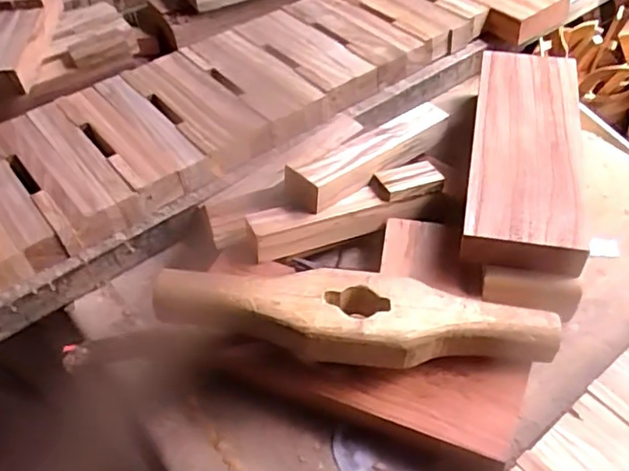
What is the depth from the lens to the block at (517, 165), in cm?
78.9
